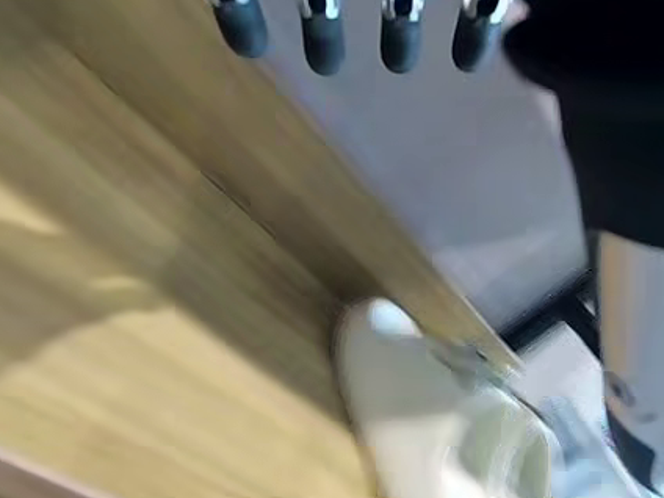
Is the distance from the camera to pixel (249, 38) greater than the distance to pixel (638, 224)?
yes
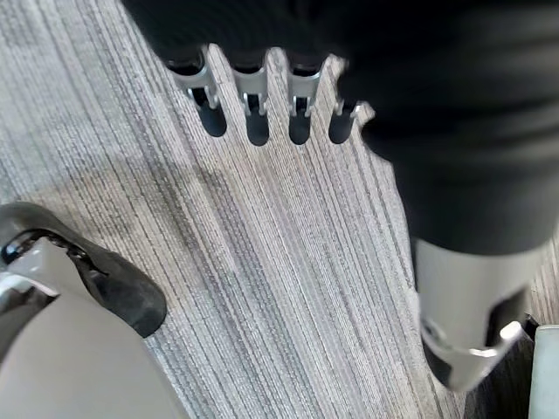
Is the distance from the camera to pixel (336, 310) greater than the distance to pixel (74, 398)?
yes
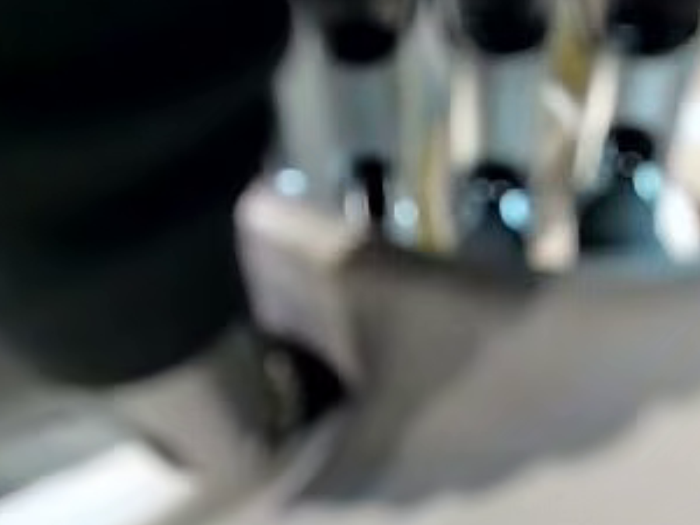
Is the distance from the camera to pixel (593, 85) greater than the distance to pixel (208, 103)?
yes
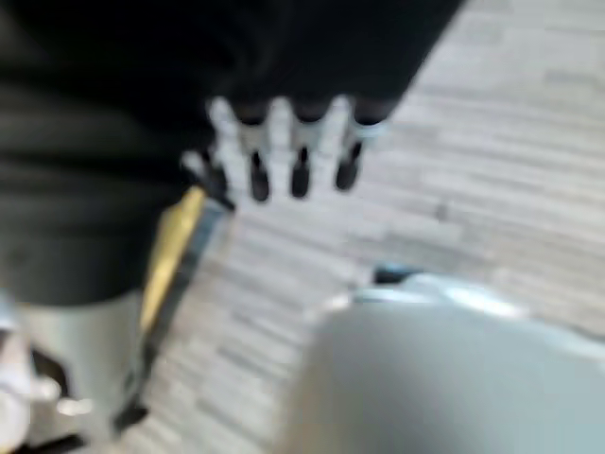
Is the distance from the camera to pixel (182, 410) greater than the distance to pixel (492, 418)?
yes
